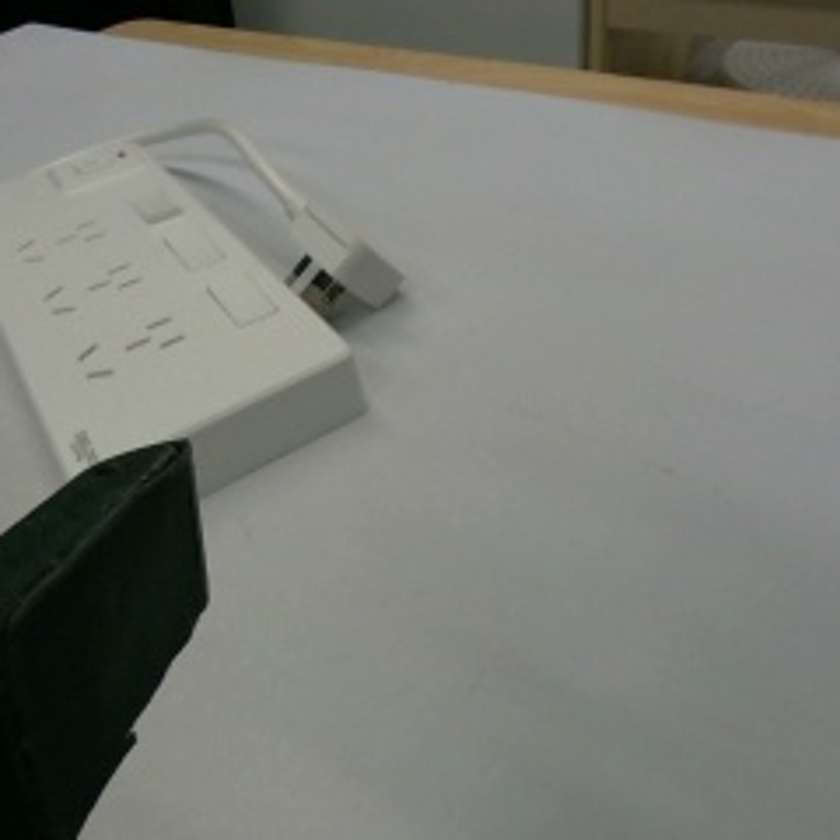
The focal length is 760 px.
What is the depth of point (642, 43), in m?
1.58
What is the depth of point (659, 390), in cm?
23.9
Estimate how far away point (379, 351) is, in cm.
26.5
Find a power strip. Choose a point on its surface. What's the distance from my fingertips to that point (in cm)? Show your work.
Where the fingertips would meet: pixel (531, 463), depth ≈ 11.2 cm
Power strip: pixel (169, 348), depth ≈ 23.4 cm
Ahead = object depth − fingertip depth = 23.4 − 11.2 = 12.2 cm
Right of the fingertips ≈ -10.2 cm
Down from the fingertips ≈ -2.8 cm
Distance = √(ahead² + right² + down²) = √(12.2² + (-10.2)² + (-2.8)²) = 16.1 cm
